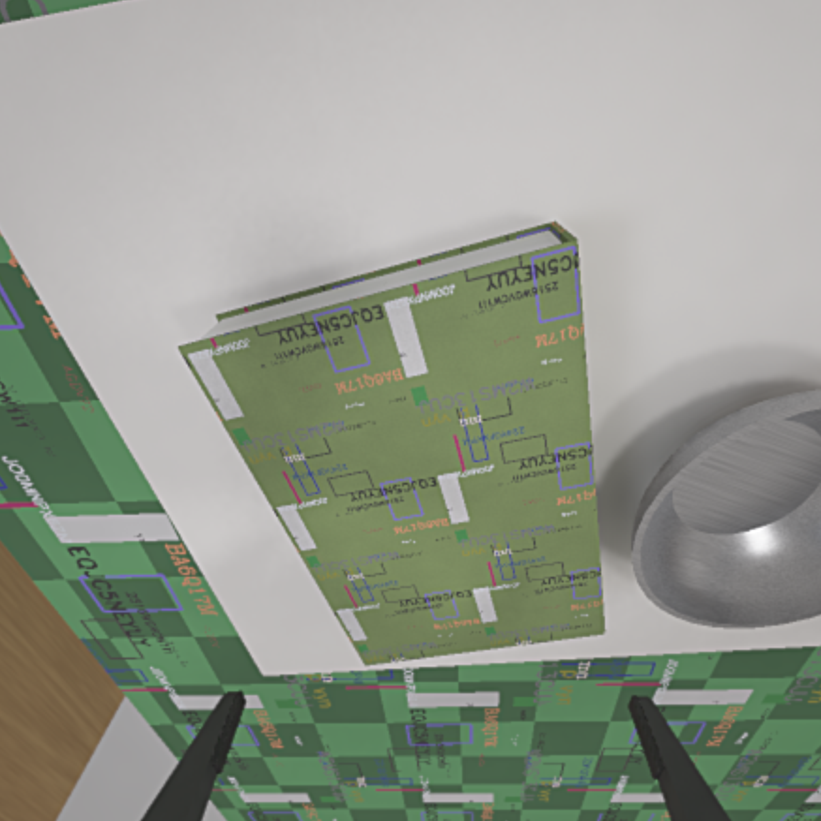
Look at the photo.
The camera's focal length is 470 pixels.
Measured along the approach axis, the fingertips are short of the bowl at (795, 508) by 10 cm.
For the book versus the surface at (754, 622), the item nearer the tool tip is the book.
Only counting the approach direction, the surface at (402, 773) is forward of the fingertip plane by 12 cm.
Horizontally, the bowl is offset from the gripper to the right.
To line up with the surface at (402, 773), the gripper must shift left.
